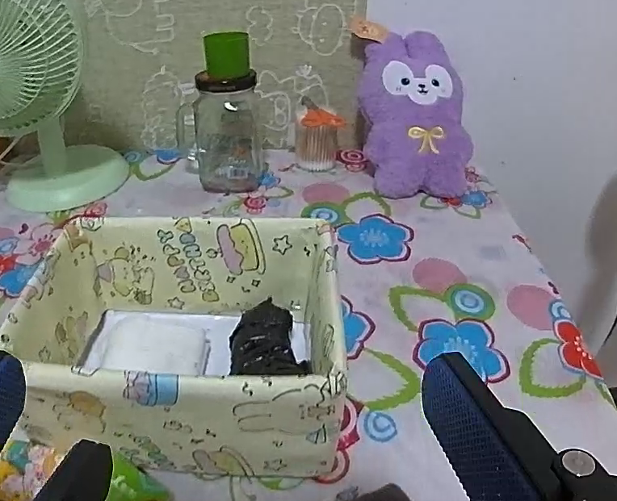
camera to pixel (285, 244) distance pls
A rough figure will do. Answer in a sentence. In camera coordinates, pixel (285, 244) has a depth of 36 cm.
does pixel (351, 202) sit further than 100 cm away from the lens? No.
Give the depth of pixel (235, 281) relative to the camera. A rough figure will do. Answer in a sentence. From the look of it, pixel (235, 281) is 37 cm from the camera.
